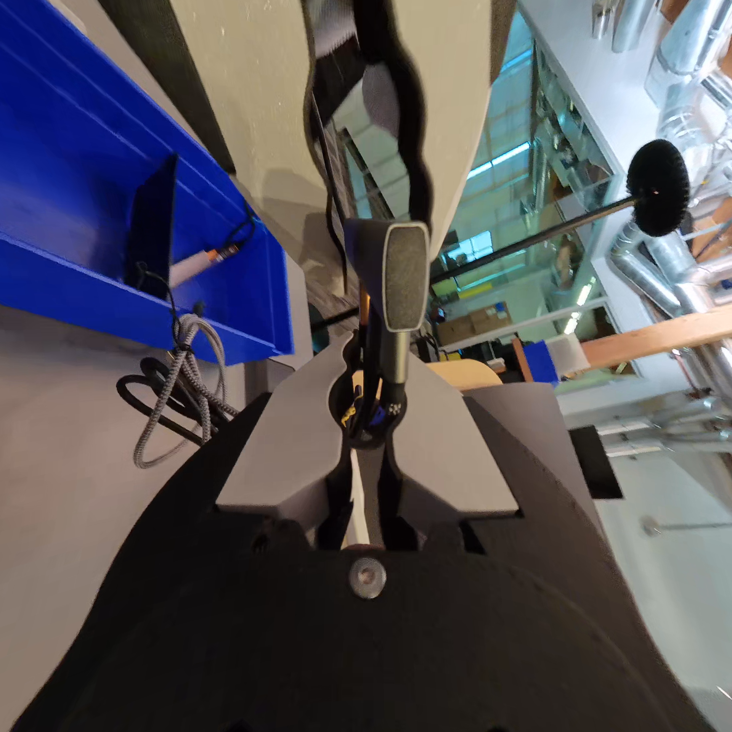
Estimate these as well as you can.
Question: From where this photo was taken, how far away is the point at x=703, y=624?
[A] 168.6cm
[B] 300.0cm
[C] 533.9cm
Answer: B

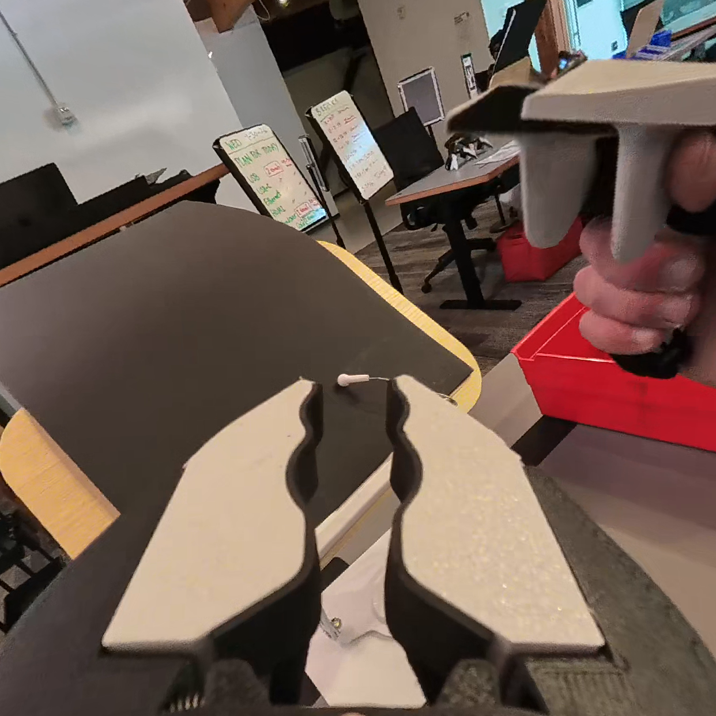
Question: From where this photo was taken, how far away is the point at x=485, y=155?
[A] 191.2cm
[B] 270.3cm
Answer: B

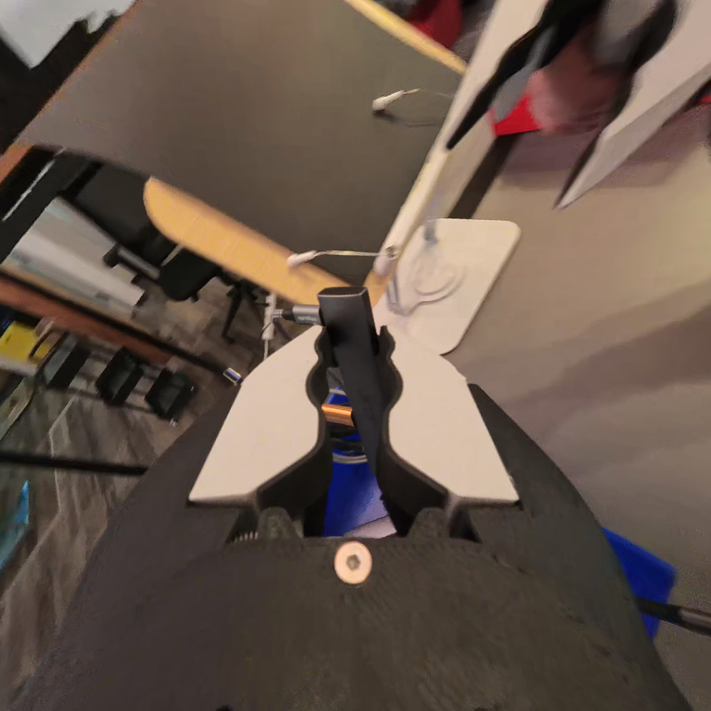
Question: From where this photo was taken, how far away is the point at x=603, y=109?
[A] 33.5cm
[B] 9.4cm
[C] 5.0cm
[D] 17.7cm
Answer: D

